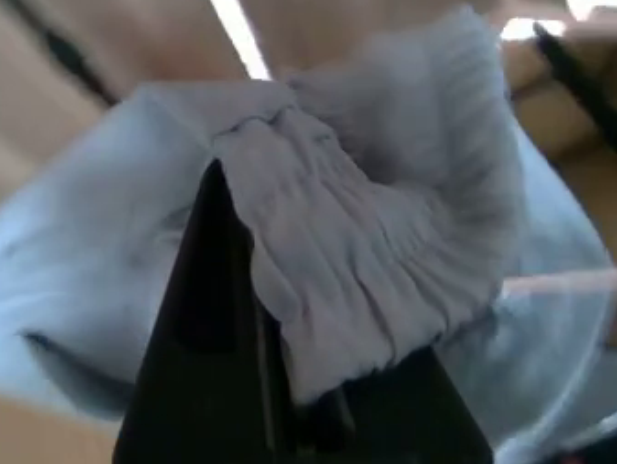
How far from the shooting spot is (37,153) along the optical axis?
903 millimetres

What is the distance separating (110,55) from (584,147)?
0.92m

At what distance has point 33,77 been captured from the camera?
2.677 ft

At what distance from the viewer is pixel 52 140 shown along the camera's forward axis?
91.7cm

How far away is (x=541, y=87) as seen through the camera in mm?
1296

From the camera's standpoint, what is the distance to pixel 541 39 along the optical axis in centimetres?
131.9

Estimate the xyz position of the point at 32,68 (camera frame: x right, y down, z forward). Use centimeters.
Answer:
(-39.3, -23.2, 80.0)

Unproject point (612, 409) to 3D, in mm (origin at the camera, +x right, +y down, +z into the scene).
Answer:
(406, 240, 899)

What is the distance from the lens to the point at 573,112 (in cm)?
127.1

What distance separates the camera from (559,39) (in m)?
1.31

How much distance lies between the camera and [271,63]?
0.99 metres

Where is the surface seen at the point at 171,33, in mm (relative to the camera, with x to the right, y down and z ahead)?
(-206, -297, 869)

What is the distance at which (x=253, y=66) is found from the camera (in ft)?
3.19
